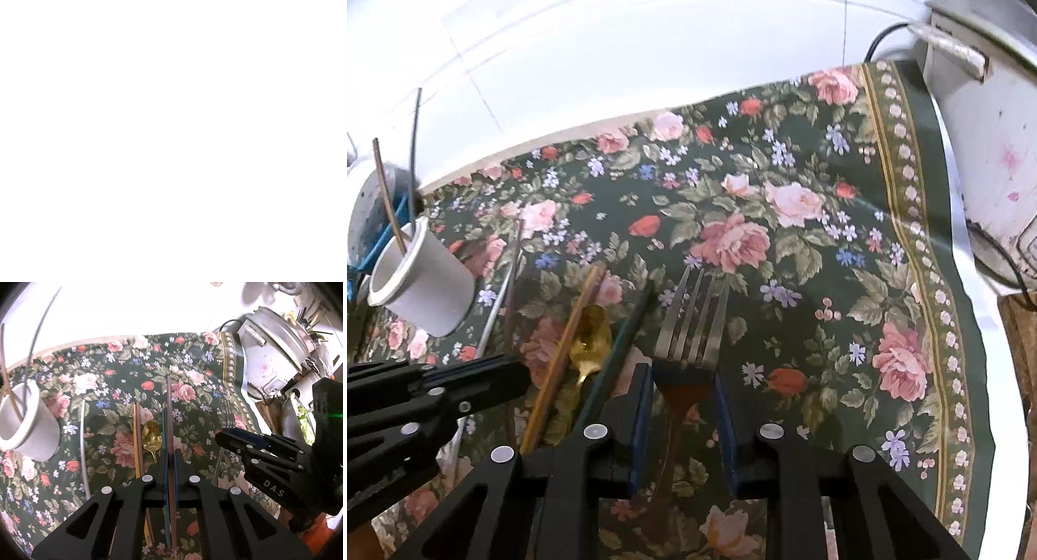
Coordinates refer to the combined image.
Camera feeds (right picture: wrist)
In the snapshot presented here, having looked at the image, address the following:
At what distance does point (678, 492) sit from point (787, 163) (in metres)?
0.294

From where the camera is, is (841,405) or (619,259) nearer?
(841,405)

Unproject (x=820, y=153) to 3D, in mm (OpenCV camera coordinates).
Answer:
(122, -121, 253)

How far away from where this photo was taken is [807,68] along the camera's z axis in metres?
0.267

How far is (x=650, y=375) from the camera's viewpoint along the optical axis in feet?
0.353

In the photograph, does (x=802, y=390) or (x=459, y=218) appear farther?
(x=459, y=218)

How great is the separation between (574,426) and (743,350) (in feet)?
0.409

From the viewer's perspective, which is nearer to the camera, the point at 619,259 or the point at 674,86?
the point at 619,259

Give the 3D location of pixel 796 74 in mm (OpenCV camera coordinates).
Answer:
(122, -238, 276)

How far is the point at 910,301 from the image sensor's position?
19.2 centimetres

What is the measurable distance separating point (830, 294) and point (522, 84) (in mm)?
404

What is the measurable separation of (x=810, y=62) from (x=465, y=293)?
0.442 metres

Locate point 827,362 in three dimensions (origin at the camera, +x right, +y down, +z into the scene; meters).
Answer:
(0.088, 0.052, 0.178)

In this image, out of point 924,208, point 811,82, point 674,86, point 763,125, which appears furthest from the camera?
point 674,86

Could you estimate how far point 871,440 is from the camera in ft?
0.486

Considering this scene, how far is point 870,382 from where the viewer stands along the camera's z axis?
16.8 centimetres

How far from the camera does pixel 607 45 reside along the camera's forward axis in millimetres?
252

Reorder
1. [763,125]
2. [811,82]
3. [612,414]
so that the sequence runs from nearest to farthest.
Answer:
[612,414]
[811,82]
[763,125]

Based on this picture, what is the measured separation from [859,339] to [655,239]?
0.179 meters

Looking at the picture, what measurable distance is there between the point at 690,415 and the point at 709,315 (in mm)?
78

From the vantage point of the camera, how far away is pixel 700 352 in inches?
4.47

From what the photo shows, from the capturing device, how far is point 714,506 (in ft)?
0.455

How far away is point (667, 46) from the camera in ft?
0.846
